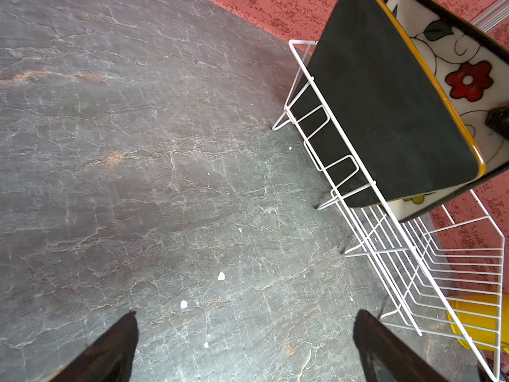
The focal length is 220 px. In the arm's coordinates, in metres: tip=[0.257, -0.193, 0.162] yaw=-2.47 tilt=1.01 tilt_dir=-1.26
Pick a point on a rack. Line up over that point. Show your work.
Rack: at (427, 274)
Spot straight below the gripper: (166, 319)
Gap right in the picture ≈ 0.270 m
Gap up in the picture ≈ 0.041 m
Picture right, in the arm's axes = (cos(yaw), sin(yaw)) = (cos(-2.47), sin(-2.47)) = (-0.783, -0.622)
Picture up, in the arm's axes = (-sin(yaw), cos(yaw)) = (0.622, -0.783)
Move = gap right · picture right + gap up · picture up = 0.270 · (-0.783, -0.622) + 0.041 · (0.622, -0.783) = (-0.186, -0.200) m
Target = tip + move = (0.257, -0.193) + (-0.186, -0.200) = (0.071, -0.393) m
Length of the move = √((-0.186)² + (-0.200)²) = 0.273 m
Lined up before moving (within 0.02 m)? 0.273 ≥ 0.02, so no
